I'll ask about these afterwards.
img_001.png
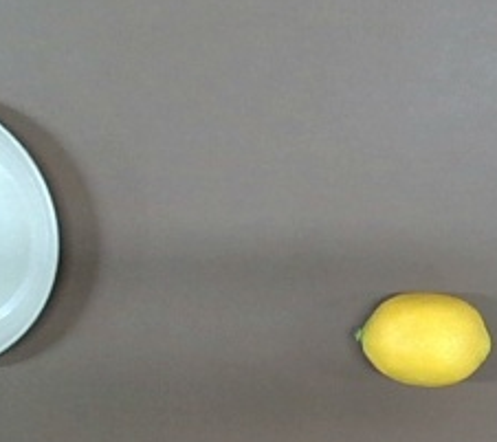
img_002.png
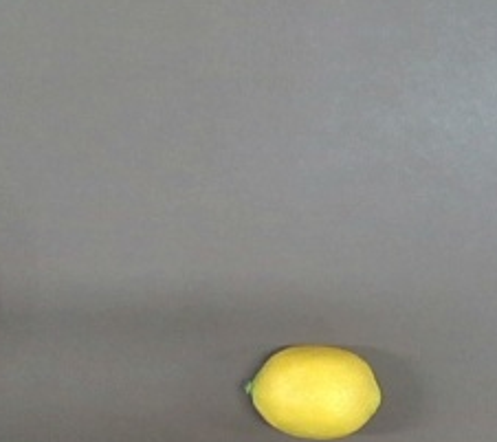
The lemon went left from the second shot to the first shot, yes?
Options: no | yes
no
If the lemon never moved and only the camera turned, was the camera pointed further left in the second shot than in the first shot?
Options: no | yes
no
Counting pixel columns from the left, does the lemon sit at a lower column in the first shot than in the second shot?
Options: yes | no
no
